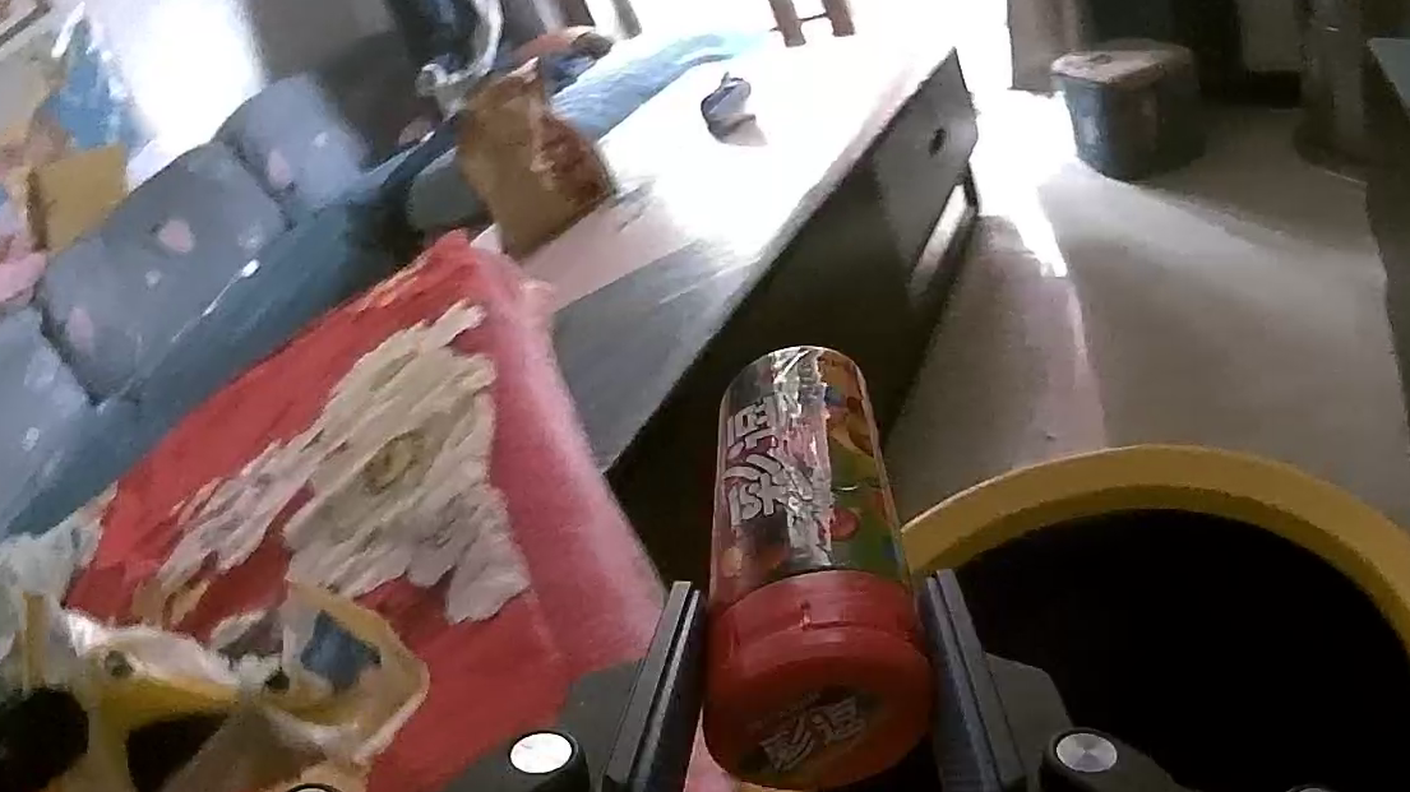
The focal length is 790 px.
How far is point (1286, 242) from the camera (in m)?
1.22
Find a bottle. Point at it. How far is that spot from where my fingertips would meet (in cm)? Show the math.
Where the fingertips would meet: pixel (809, 638), depth ≈ 12.9 cm
Bottle: pixel (819, 666), depth ≈ 9.8 cm
Forward = object depth - fingertip depth = 9.8 - 12.9 = -3.1 cm
Right of the fingertips ≈ 0.1 cm
Down from the fingertips ≈ -0.5 cm
Distance = sqrt(forward^2 + right^2 + down^2) = sqrt((-3.1)^2 + 0.1^2 + (-0.5)^2) = 3.1 cm
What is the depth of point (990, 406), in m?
1.16
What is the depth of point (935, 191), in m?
1.31
